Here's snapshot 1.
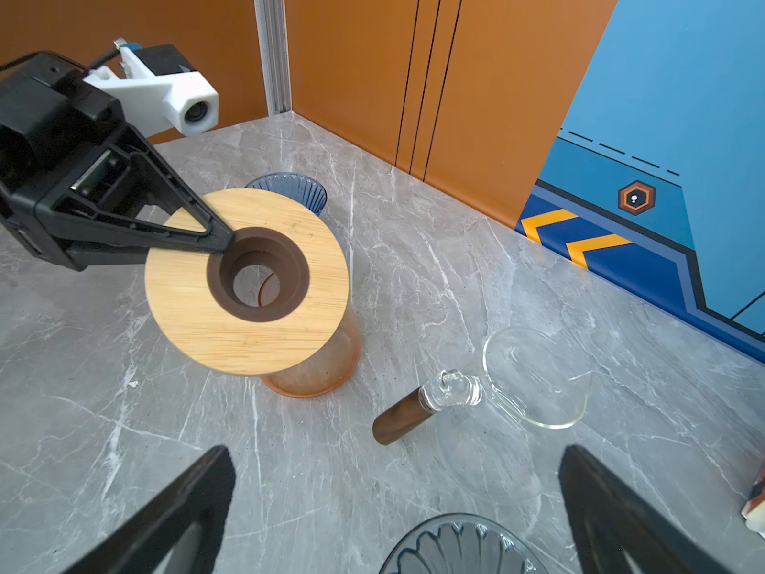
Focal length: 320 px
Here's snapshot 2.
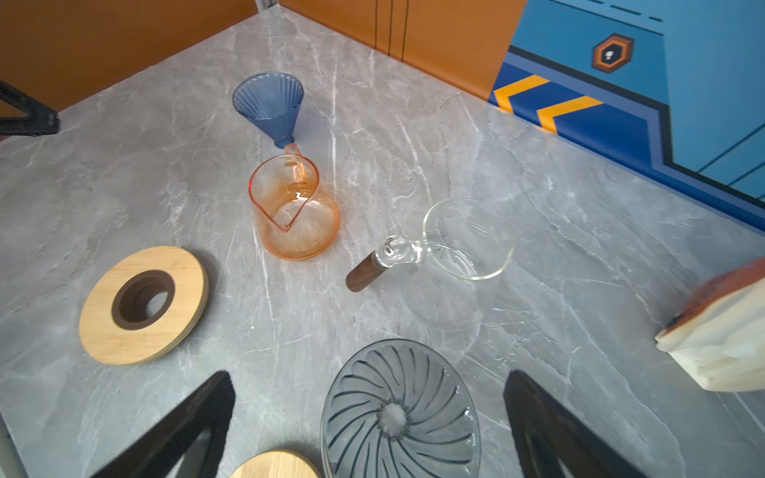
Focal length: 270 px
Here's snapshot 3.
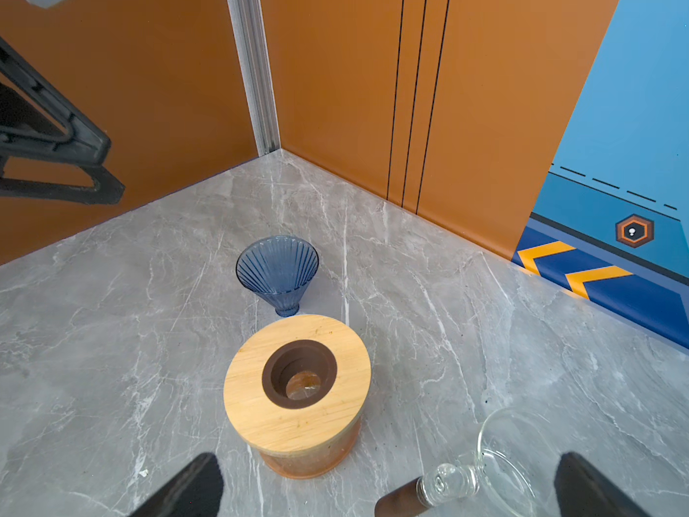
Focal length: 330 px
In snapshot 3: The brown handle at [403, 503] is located 18.6 cm from the end effector's fingertips.
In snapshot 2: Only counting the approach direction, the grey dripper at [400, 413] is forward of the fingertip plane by 9.1 cm.
